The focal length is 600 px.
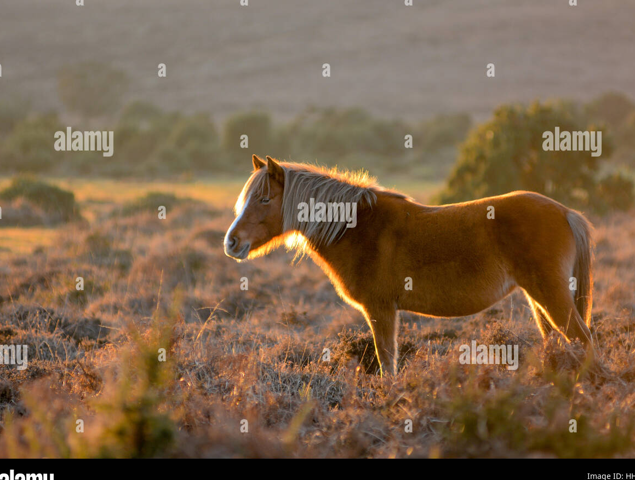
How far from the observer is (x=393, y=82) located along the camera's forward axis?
77244 mm

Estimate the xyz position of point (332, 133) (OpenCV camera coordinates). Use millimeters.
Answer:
(938, -6707, 37975)

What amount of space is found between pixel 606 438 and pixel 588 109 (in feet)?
136

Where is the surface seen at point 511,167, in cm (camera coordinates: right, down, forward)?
(509, -191, 1568)

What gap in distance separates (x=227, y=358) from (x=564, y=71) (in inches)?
2966

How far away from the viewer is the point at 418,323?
335 inches

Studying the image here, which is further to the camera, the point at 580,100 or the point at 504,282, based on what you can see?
the point at 580,100

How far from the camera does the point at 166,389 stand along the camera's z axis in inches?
209

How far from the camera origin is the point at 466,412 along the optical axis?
4.04 metres

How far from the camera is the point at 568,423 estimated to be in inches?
152

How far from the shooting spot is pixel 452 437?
4.11 meters

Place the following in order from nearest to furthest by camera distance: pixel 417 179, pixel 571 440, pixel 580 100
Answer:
pixel 571 440 → pixel 417 179 → pixel 580 100

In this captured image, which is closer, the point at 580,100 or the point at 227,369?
the point at 227,369

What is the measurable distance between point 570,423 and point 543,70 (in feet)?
249

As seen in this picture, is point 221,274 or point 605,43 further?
point 605,43

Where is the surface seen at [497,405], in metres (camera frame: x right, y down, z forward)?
(1.19, 1.10, 3.98)

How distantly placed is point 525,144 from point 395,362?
1189cm

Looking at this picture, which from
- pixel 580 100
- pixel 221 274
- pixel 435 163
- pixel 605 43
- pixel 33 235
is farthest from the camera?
pixel 605 43

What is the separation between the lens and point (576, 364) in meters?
5.33

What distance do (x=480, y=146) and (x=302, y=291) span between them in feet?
27.4

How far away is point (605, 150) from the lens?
16959 millimetres

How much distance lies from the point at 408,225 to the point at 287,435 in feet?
9.04

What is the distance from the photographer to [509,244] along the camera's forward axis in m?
5.43
